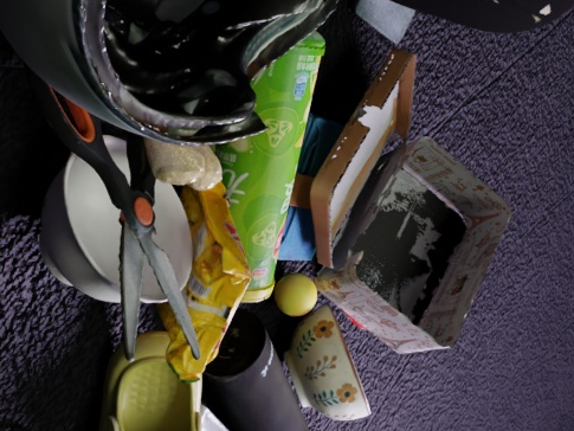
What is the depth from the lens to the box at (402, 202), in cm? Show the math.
Edges: (393, 51), (412, 353)
True span across the line of sight: about 28.4 cm
Span in the image = sqrt((412 - 393)^2 + (353 - 51)^2) = 303 px
Focal length: about 1090 px
Depth = focal length * true span / span in the image = 1090 * 28.4 / 303 = 102.2 cm
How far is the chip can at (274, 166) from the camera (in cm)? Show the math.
Edges: (312, 32), (252, 302)
True span across the line of sight: about 21.8 cm
Span in the image = sqrt((312 - 252)^2 + (302 - 32)^2) = 277 px
Depth = focal length * true span / span in the image = 1090 * 21.8 / 277 = 85.8 cm
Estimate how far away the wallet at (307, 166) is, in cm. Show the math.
Edges: (326, 118), (295, 261)
True span across the line of sight: about 13.1 cm
Span in the image = sqrt((326 - 295)^2 + (261 - 118)^2) = 146 px
Depth = focal length * true span / span in the image = 1090 * 13.1 / 146 = 97.8 cm
